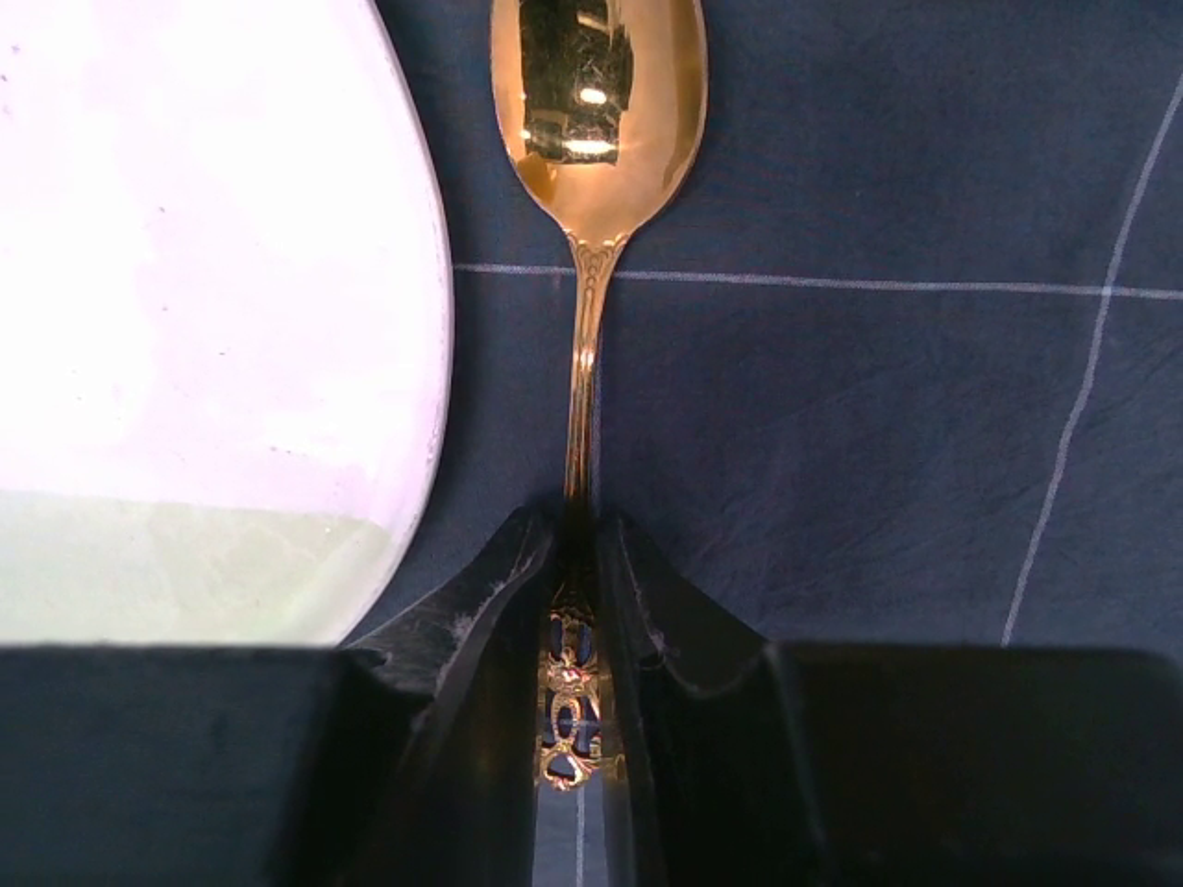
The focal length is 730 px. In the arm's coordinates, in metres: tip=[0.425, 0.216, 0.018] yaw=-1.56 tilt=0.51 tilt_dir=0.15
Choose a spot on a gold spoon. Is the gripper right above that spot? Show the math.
Gold spoon: pixel (597, 78)
Where the gripper would land: (574, 528)
Offset right in the image ≈ 0.005 m
Offset up in the image ≈ 0.083 m
Image right, in the arm's axes = (cos(yaw), sin(yaw)) = (cos(-1.56), sin(-1.56)) = (0.011, -1.000)
Image up, in the arm's axes = (-sin(yaw), cos(yaw)) = (1.000, 0.011)
Move = offset right × image right + offset up × image up = 0.005 × (0.011, -1.000) + 0.083 × (1.000, 0.011) = (0.083, -0.004) m
Target = tip + move = (0.425, 0.216) + (0.083, -0.004) = (0.508, 0.212) m
Length of the move = √(0.083² + (-0.004)²) = 0.083 m
Lined up (within 0.02 m)? 0.083 ≥ 0.02, so no
